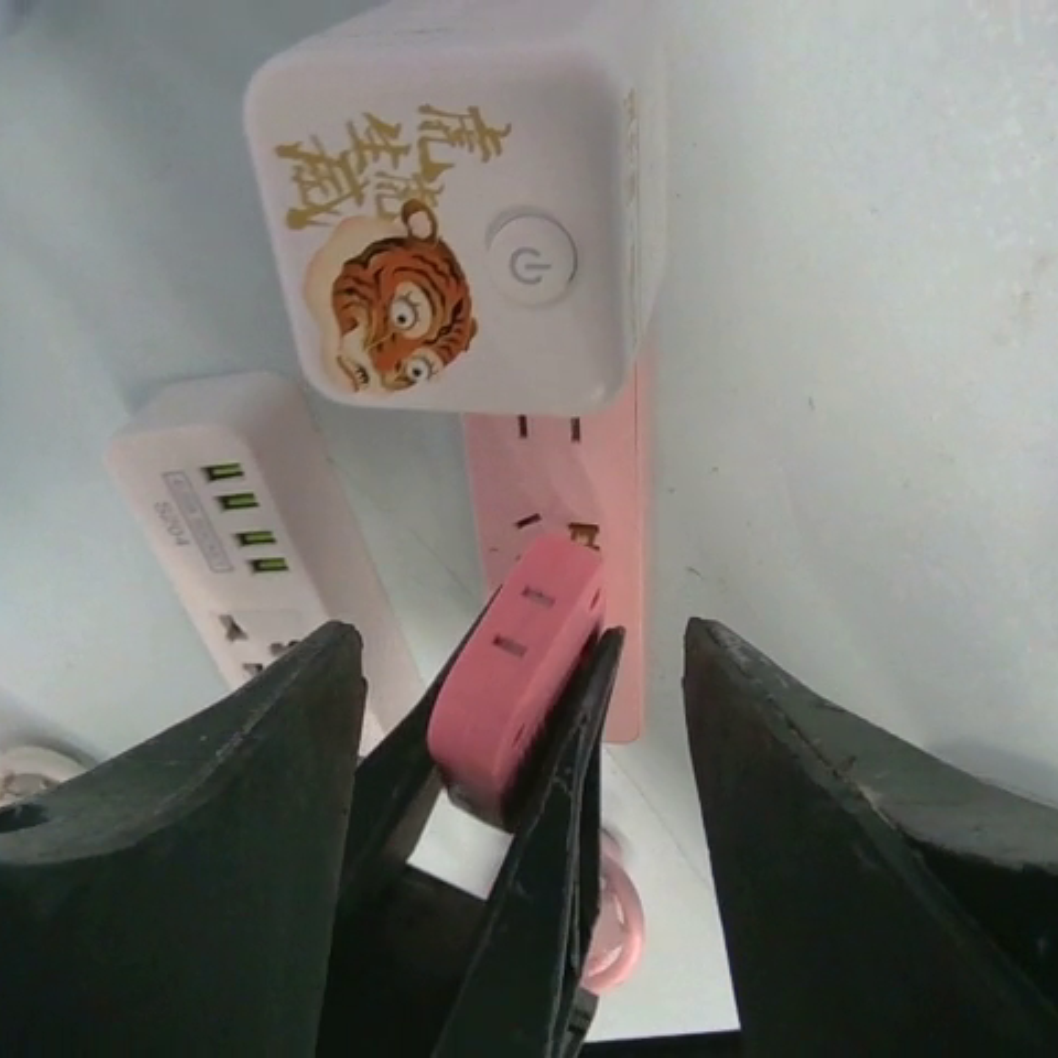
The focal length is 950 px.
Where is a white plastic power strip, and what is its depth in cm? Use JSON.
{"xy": [223, 472], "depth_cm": 25.5}
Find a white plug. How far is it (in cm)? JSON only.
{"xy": [457, 137], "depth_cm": 13.1}
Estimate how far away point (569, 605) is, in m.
0.20
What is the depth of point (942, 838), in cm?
6.6
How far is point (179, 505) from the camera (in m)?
0.26
